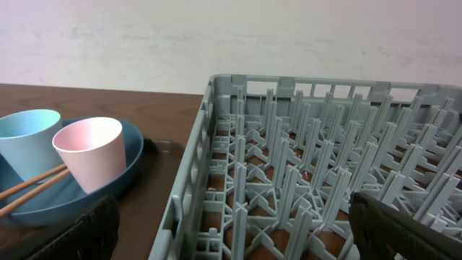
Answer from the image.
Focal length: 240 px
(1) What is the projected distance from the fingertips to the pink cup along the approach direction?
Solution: Depth-wise, along the approach, the pink cup lies in front of the fingers by 6.2 inches.
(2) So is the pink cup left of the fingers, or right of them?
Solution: In this image, the pink cup sits on the gripper's left.
